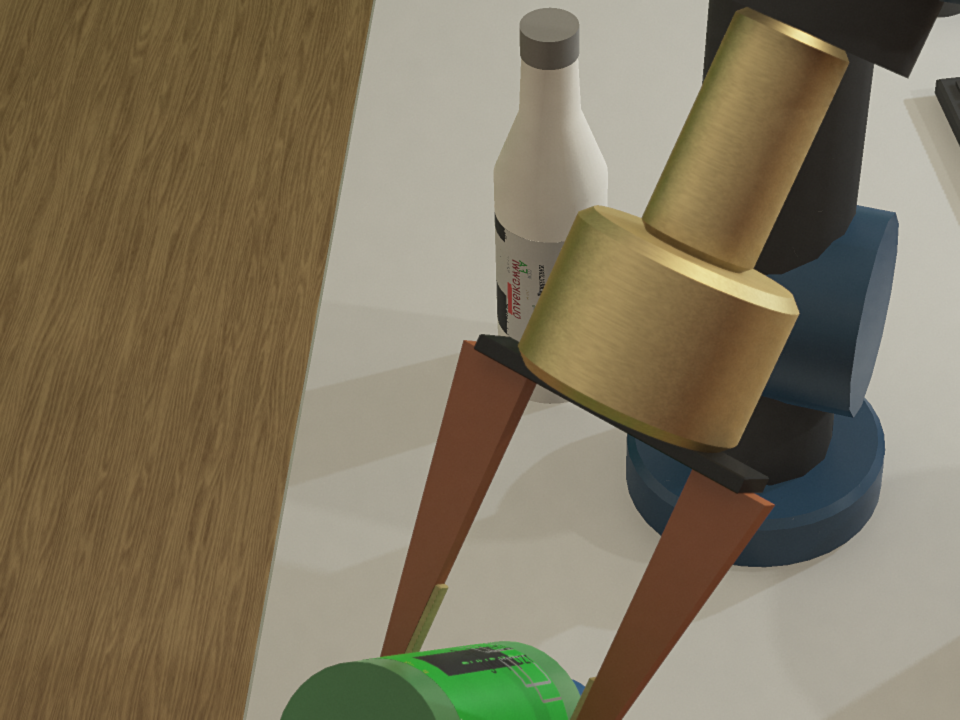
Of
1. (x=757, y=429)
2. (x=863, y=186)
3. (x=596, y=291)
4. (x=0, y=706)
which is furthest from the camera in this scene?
(x=0, y=706)

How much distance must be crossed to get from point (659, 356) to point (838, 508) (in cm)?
51.1

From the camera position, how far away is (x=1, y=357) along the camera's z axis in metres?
2.87

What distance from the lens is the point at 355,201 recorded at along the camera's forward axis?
1552 mm

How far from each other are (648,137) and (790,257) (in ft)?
1.26

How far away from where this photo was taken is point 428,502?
2.908 ft

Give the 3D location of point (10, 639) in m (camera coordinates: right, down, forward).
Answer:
(-0.468, 0.279, 2.560)

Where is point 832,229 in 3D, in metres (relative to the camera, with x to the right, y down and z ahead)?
(0.168, -0.062, 1.224)

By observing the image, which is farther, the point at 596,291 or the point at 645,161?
the point at 645,161

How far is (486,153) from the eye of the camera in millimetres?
1584

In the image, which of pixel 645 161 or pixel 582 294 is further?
pixel 645 161

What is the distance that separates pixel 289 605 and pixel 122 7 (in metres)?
2.19

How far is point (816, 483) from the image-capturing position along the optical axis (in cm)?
131.4

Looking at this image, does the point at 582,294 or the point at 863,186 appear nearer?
the point at 582,294

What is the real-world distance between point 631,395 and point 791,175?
0.09 metres

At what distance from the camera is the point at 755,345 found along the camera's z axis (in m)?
0.82

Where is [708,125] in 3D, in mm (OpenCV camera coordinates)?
(74, -76, 827)

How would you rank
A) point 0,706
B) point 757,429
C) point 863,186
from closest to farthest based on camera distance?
1. point 757,429
2. point 863,186
3. point 0,706

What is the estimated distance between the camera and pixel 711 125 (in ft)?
2.71

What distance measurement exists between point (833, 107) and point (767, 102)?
370 mm

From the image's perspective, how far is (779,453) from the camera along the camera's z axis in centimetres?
130.0

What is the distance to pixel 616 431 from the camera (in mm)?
1397

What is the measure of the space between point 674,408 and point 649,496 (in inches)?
20.03
